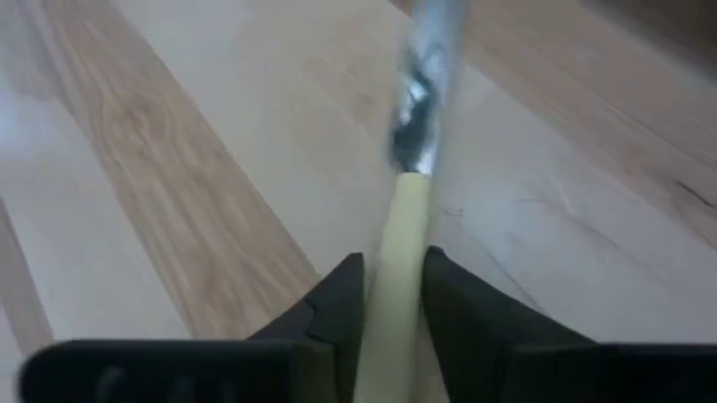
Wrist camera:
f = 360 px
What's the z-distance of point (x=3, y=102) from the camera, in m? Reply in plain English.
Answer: From the viewpoint of this photo, point (x=3, y=102) is 0.108 metres away.
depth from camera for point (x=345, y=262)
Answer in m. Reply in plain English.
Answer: Relative to the camera, point (x=345, y=262) sits at a depth of 0.072 metres.
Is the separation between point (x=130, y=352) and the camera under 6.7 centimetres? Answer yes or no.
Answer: yes
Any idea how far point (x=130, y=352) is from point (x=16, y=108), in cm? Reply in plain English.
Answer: In the real scene, point (x=130, y=352) and point (x=16, y=108) are separated by 11.6 centimetres, point to point.
